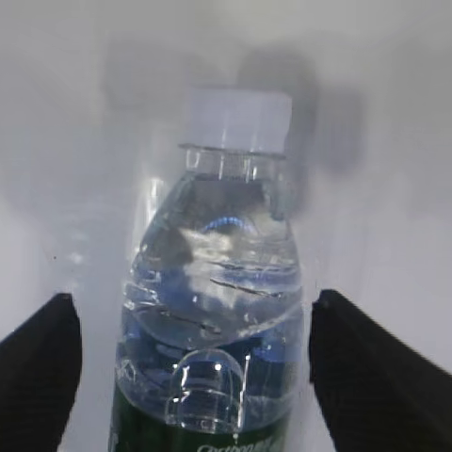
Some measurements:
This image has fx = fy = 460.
Prompt: To aim at the bottle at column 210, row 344, where should the TCP go, across and up or down (centimeters)?
Response: 0.5 centimetres right, 1.3 centimetres down

